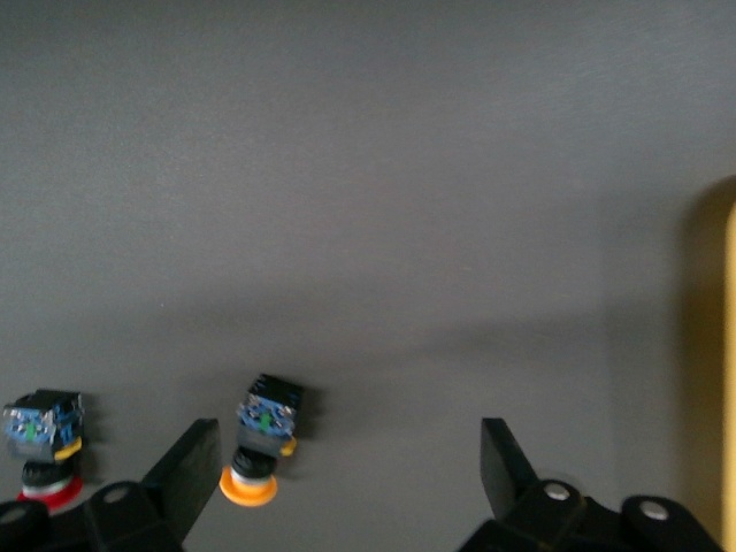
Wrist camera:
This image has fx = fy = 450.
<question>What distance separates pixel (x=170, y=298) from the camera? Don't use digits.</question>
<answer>three hundred two millimetres</answer>
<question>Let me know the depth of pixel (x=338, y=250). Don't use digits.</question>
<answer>two hundred eighty-five millimetres</answer>
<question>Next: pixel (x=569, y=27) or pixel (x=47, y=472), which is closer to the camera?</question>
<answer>pixel (x=569, y=27)</answer>
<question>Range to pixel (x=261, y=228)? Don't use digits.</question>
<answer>two hundred eighty-six millimetres</answer>
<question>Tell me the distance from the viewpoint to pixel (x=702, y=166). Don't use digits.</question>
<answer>two hundred fifty-five millimetres</answer>
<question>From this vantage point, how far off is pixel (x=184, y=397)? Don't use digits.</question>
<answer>three hundred nineteen millimetres</answer>
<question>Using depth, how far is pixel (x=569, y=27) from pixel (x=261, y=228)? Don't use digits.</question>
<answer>two hundred fifteen millimetres</answer>
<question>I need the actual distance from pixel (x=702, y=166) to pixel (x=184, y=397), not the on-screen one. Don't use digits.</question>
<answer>three hundred sixty-five millimetres</answer>
